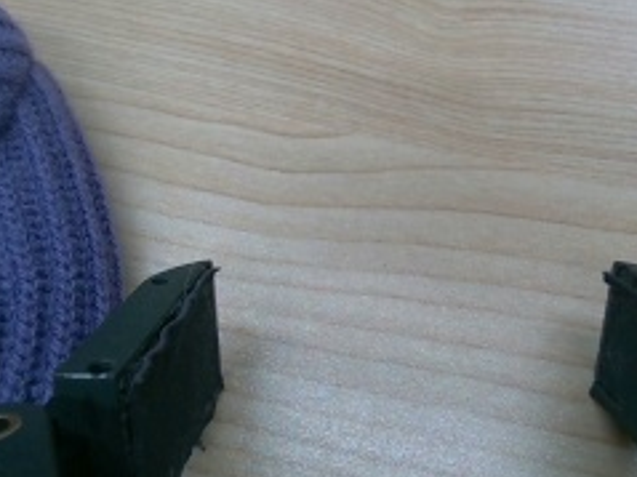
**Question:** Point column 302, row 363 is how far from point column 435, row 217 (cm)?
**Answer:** 4.2 cm

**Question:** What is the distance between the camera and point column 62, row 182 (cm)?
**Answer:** 12.0 cm

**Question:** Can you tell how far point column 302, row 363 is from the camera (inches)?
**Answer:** 4.3 in

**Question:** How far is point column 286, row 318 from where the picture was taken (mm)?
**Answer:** 114 mm

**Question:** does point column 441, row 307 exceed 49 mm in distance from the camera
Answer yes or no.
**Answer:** Yes

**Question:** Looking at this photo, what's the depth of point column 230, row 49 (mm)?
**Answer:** 147 mm

